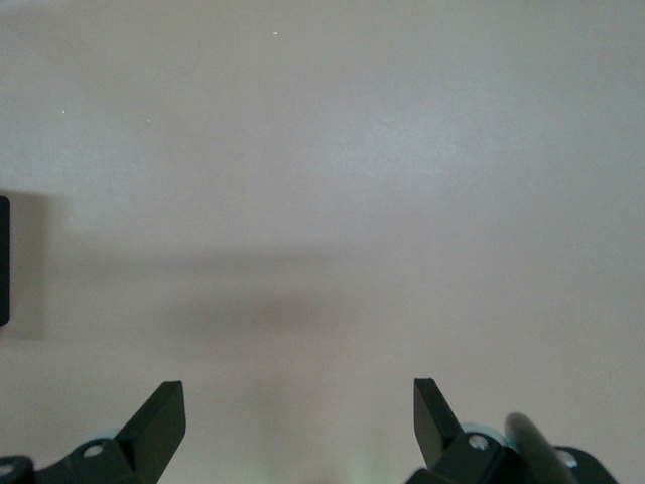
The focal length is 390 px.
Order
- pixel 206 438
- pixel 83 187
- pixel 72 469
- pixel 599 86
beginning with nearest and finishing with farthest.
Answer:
pixel 72 469, pixel 599 86, pixel 83 187, pixel 206 438

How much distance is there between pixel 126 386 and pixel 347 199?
50.9 centimetres

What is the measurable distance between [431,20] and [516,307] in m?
0.465

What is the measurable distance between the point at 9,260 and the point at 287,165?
0.500 metres

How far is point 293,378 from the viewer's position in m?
0.667

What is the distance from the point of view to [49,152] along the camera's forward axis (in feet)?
2.080

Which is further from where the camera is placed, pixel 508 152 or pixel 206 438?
pixel 206 438

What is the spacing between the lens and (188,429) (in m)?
0.690

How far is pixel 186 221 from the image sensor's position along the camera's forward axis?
0.639 meters

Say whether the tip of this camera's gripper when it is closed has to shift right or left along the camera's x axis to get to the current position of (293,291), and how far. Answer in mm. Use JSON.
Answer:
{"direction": "left", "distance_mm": 41}

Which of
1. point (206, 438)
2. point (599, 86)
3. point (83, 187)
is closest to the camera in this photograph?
point (599, 86)

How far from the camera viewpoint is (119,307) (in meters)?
0.665

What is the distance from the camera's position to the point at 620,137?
586 mm

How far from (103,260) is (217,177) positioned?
24.4 cm

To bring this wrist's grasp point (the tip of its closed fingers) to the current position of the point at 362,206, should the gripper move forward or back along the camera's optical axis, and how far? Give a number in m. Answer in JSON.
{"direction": "forward", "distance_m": 0.457}

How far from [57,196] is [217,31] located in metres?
0.376

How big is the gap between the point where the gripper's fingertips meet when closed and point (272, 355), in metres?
0.522

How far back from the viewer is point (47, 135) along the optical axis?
630mm

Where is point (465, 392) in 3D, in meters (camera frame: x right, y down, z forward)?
(0.236, 0.252, 0.655)

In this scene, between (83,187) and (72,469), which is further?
(83,187)

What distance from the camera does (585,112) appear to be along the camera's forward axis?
584mm

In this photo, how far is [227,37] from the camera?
0.596 meters

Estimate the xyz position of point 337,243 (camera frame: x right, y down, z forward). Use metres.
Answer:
(0.019, 0.000, 0.631)

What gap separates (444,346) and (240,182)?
430 mm

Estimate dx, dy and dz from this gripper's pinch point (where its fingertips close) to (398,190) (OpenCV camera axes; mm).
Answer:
(126, -144, 451)

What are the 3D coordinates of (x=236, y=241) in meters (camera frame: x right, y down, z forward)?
(-0.145, -0.003, 0.639)

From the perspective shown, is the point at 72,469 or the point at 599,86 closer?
the point at 72,469
